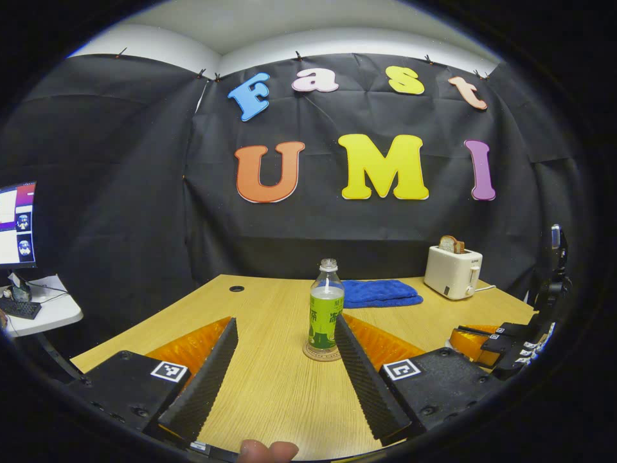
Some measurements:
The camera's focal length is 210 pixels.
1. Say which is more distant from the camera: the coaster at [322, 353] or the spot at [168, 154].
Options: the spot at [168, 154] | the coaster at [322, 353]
the spot at [168, 154]
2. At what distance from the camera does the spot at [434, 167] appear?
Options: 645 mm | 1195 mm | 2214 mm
645 mm
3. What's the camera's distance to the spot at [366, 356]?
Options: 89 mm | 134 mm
89 mm
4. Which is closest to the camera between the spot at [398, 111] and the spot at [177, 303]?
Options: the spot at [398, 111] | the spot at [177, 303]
the spot at [177, 303]
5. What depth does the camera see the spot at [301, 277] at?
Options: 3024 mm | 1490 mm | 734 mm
734 mm
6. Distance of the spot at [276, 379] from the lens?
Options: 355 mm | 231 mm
231 mm
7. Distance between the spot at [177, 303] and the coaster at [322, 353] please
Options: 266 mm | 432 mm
432 mm
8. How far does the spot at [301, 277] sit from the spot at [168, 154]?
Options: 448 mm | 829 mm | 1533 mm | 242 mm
829 mm
